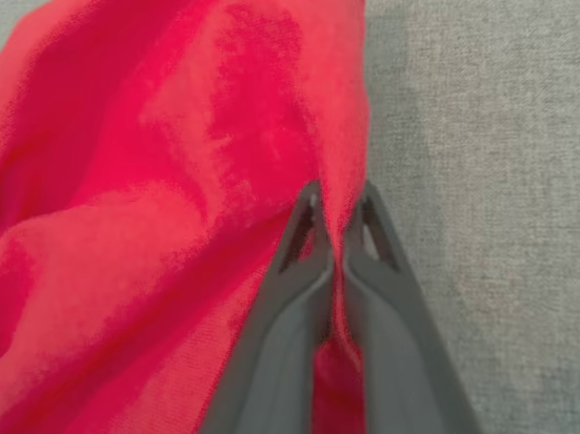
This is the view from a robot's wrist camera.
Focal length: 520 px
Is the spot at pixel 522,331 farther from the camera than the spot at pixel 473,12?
Nope
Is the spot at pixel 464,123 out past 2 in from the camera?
Yep
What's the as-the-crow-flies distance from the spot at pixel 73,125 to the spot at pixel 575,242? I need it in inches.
Measured point to point, the spot at pixel 73,125 and the spot at pixel 575,242 are 4.9 in apart.
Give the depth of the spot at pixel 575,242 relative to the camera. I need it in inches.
Looking through the camera, the spot at pixel 575,242 is about 4.9 in away.
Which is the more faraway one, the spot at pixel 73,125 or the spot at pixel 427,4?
Given the spot at pixel 73,125 and the spot at pixel 427,4, the farther one from the lens is the spot at pixel 427,4.
